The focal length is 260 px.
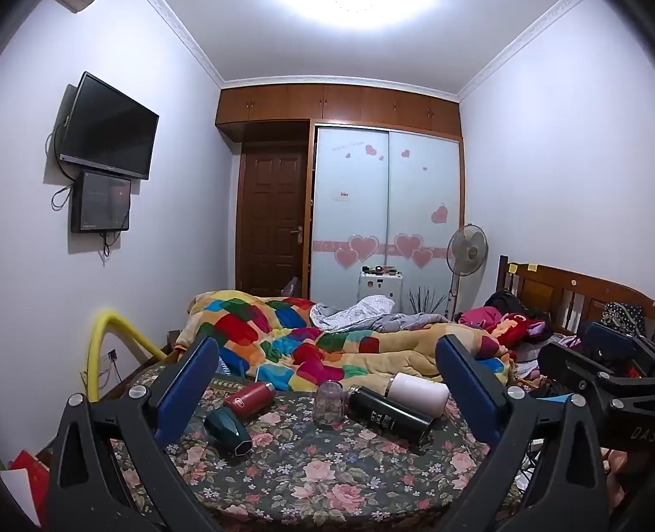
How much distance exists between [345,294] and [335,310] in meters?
1.126

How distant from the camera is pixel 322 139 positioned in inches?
91.01

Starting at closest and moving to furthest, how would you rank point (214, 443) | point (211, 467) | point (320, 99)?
point (211, 467) → point (214, 443) → point (320, 99)

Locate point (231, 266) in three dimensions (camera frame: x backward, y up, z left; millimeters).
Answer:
(-3123, -7, 1210)

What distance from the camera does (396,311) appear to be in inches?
83.25

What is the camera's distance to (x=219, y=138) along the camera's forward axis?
95.69 inches

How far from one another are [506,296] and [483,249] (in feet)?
2.071

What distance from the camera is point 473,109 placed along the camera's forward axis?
1925 millimetres

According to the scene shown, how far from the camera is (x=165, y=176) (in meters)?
1.572

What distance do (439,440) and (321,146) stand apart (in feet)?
8.039

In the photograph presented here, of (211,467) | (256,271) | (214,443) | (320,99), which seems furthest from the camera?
(256,271)

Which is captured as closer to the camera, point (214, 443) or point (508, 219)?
point (214, 443)

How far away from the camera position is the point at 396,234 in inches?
94.76

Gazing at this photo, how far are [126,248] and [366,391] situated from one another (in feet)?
5.013

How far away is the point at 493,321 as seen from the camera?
1.340 m

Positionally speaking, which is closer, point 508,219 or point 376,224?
point 508,219

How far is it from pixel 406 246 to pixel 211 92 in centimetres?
250.8

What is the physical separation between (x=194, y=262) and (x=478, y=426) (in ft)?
8.218

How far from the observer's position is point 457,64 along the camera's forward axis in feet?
5.101

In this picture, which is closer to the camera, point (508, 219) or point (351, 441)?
point (351, 441)

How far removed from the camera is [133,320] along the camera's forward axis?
129.0 centimetres

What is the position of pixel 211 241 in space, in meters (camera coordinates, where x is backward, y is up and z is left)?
(-2.569, 0.263, 1.235)

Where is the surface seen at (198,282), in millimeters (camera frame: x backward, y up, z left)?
(-2297, -162, 1244)
